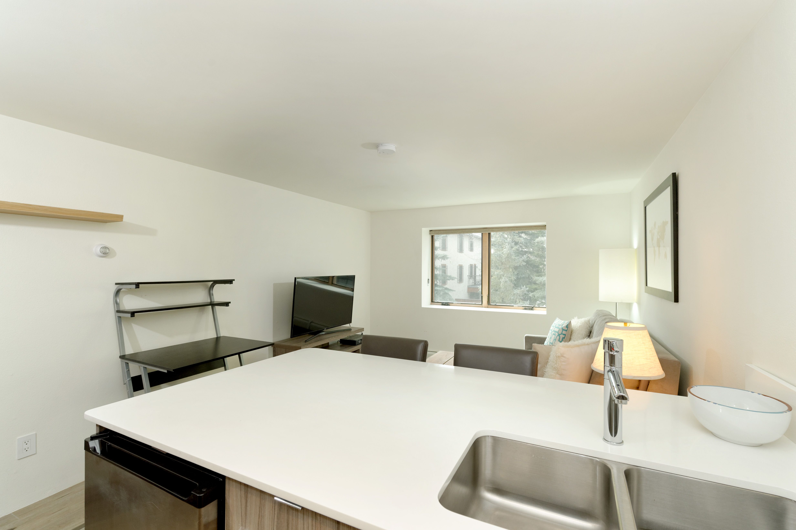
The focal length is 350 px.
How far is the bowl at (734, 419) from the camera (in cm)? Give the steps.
Edge pixels: (688, 396), (790, 420)
True size ≈ 28.3 cm
Apparent size = √((790 - 688)² + (420 - 396)²) = 105 px
Distance from the camera = focal length · true size / apparent size = 350 · 28.3 / 105 = 94.3 cm
